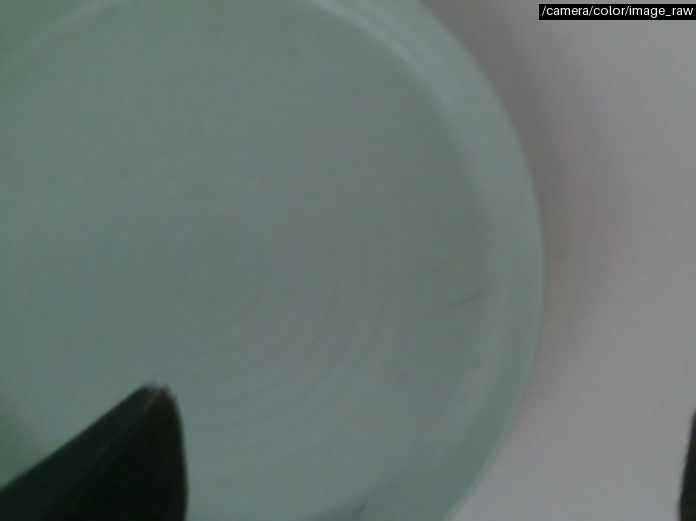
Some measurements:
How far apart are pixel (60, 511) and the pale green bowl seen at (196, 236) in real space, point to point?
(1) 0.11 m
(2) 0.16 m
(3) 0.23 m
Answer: (2)
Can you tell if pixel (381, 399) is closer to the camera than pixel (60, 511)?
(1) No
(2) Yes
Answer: (1)
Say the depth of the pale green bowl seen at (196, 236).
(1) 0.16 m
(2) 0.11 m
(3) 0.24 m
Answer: (3)
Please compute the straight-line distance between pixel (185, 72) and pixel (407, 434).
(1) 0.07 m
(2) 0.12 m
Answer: (2)
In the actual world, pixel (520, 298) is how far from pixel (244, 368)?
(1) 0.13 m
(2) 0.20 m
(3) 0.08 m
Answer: (3)
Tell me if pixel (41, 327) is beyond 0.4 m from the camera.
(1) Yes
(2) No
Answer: (2)
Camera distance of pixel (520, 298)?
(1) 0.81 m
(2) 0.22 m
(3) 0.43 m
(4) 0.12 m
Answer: (2)
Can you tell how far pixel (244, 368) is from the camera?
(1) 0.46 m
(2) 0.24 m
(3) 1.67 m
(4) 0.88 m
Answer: (2)
